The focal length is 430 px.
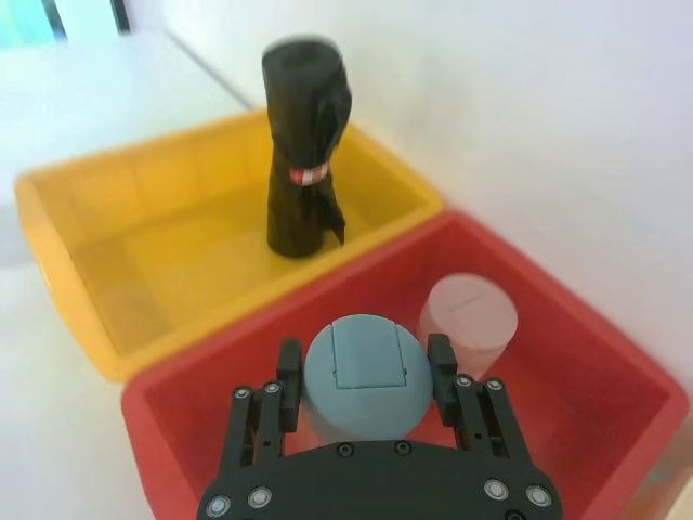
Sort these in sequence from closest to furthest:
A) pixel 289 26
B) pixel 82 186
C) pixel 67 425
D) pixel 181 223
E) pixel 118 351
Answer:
pixel 118 351 < pixel 67 425 < pixel 82 186 < pixel 181 223 < pixel 289 26

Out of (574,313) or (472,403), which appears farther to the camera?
(574,313)

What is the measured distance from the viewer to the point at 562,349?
26.8cm

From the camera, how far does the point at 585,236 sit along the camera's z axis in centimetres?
25.3

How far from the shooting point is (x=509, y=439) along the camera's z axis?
131mm

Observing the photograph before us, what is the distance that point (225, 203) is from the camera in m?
0.377

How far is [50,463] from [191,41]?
0.520 meters

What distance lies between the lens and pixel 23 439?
0.795ft

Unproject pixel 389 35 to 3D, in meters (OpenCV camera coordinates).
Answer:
(0.029, -0.161, 0.303)

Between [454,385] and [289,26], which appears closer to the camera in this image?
[454,385]

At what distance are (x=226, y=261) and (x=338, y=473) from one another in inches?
9.94

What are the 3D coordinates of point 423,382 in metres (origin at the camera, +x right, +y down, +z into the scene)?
(0.028, 0.045, 0.157)

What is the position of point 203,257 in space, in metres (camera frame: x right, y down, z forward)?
(-0.115, -0.002, 0.337)

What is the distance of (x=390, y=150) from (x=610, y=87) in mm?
170

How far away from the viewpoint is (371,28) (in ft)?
1.026

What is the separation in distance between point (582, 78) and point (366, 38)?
0.165 meters

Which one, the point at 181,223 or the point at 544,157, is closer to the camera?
the point at 544,157

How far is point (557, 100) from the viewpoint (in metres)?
0.233

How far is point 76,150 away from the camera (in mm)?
413

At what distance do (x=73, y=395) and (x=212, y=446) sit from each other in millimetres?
95

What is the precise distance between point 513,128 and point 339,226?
0.453ft

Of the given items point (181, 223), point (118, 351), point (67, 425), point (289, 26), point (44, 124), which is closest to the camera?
point (118, 351)

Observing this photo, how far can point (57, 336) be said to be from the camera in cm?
28.3
